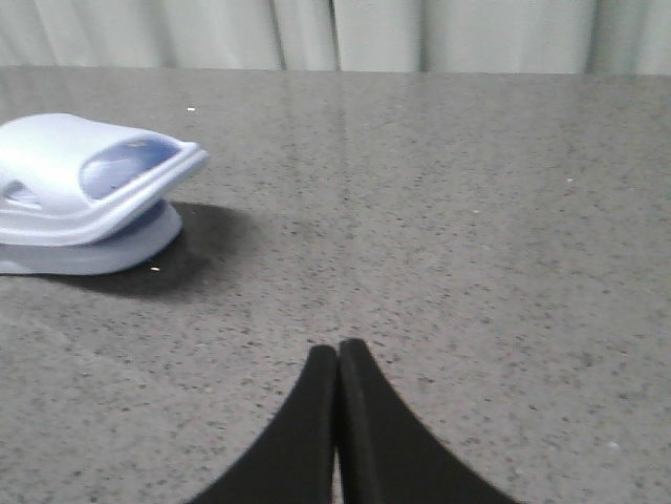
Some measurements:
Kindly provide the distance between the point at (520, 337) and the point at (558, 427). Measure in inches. About 2.0 in apart.
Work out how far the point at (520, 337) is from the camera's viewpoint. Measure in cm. Maybe 25.9 cm.
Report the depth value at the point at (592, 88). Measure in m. Around 0.479 m.
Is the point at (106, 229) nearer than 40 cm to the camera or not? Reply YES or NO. YES
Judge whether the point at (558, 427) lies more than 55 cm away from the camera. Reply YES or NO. NO
